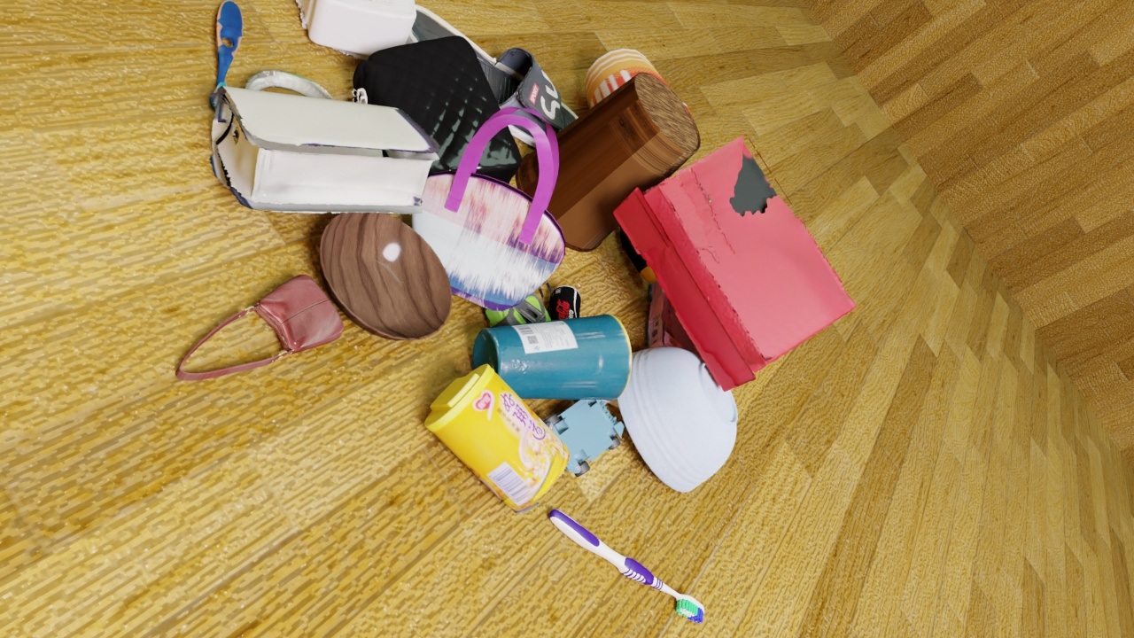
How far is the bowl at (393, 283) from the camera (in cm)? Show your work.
Edges: (322, 276), (447, 276)
Actual size ~ 9.9 cm
Size in the image = 447 - 322 = 125 px
Focal length ~ 810 px
Depth = focal length * actual size / size in the image = 810 * 9.9 / 125 = 64.2 cm
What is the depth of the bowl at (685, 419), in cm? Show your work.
Edges: (680, 348), (680, 492)
Actual size ~ 14.4 cm
Size in the image = 492 - 348 = 144 px
Depth = focal length * actual size / size in the image = 810 * 14.4 / 144 = 81.0 cm
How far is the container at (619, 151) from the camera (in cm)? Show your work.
Edges: (550, 211), (684, 104)
Actual size ~ 18.7 cm
Size in the image = sqrt((684 - 550)**2 + (211 - 104)**2) = 171 px
Depth = focal length * actual size / size in the image = 810 * 18.7 / 171 = 88.6 cm
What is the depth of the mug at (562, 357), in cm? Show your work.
Edges: (472, 357), (632, 357)
Actual size ~ 13.8 cm
Size in the image = 632 - 472 = 160 px
Depth = focal length * actual size / size in the image = 810 * 13.8 / 160 = 69.9 cm
